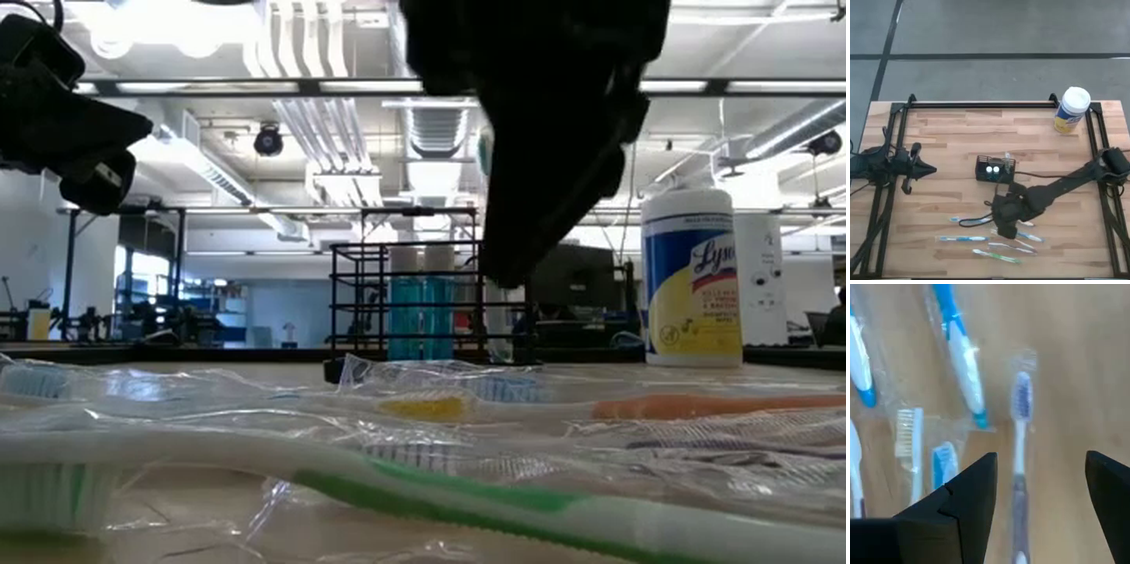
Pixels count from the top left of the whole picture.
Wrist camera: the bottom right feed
Looking down the gripper's axis, the fingertips are behind the purple wrapped toothbrush at x=1019, y=439 by 0.06 m.
Measured against the claw, the purple wrapped toothbrush at x=1019, y=439 lies left.
